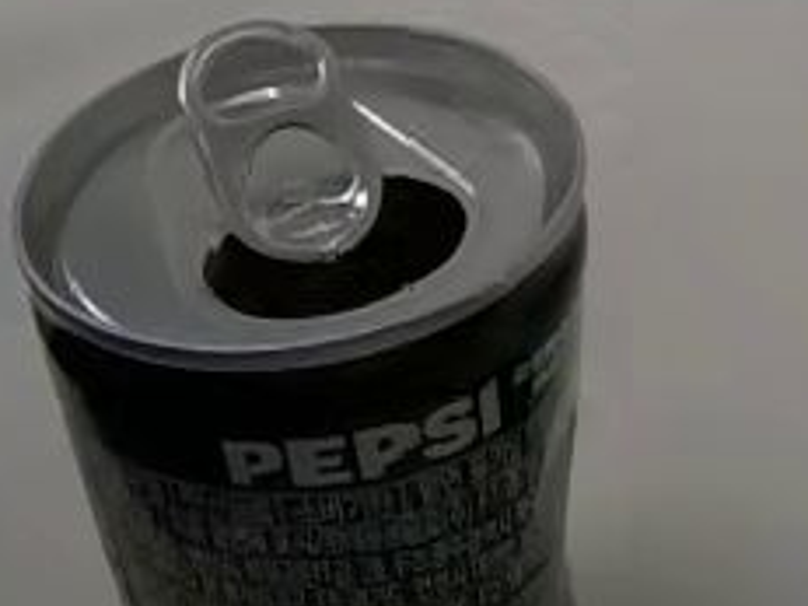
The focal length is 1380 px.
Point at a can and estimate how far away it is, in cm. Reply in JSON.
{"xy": [337, 527], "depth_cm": 11.2}
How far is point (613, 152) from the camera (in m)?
0.301
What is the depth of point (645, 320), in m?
0.254
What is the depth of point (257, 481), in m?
0.110
